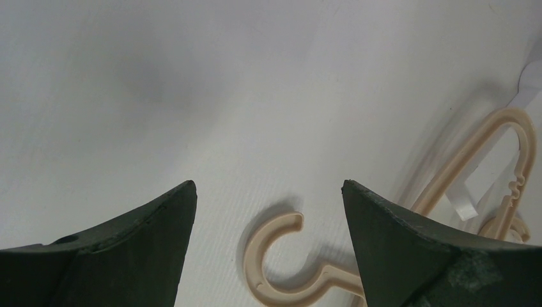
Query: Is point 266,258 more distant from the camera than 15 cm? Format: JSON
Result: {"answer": true}
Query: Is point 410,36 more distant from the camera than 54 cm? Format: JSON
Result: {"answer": false}
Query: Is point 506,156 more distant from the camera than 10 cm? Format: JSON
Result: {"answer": true}
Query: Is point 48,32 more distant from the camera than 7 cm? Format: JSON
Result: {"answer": true}
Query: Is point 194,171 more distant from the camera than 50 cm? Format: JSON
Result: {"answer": false}
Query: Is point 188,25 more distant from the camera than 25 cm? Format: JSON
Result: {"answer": false}
